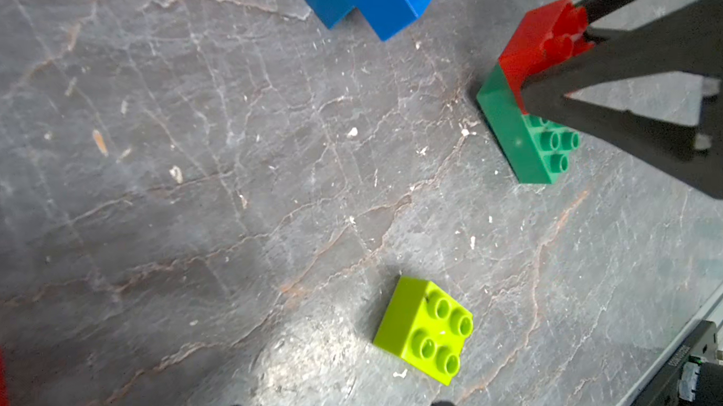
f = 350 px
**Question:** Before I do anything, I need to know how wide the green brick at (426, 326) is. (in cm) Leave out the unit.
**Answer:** 3.6

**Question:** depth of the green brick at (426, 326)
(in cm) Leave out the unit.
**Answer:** 14.3

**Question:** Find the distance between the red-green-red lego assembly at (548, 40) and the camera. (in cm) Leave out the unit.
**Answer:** 15.2

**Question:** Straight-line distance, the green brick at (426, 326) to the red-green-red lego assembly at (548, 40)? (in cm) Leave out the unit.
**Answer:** 12.6

